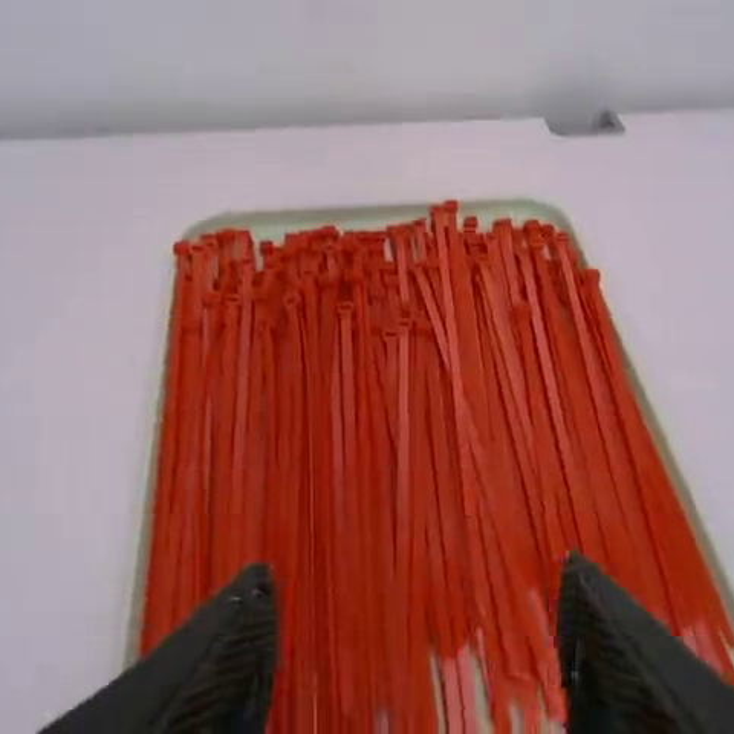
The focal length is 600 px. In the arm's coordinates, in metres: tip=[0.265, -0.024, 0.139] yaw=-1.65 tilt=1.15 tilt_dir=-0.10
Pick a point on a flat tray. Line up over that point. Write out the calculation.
Flat tray: at (150, 513)
Going straight down, the gripper lands: below the picture
Offset right in the picture ≈ -0.120 m
Offset up in the picture ≈ 0.095 m
Picture right, in the arm's axes = (cos(yaw), sin(yaw)) = (cos(-1.65), sin(-1.65)) = (-0.079, -0.997)
Picture up, in the arm's axes = (-sin(yaw), cos(yaw)) = (0.997, -0.079)
Move = offset right * picture right + offset up * picture up = -0.120 * (-0.079, -0.997) + 0.095 * (0.997, -0.079) = (0.104, 0.112) m
New position = tip + move = (0.265, -0.024) + (0.104, 0.112) = (0.369, 0.088) m
Distance to move = sqrt(0.104^2 + 0.112^2) = 0.153 m
Lined up already (within 0.02 m)? 0.153 >= 0.02, so no
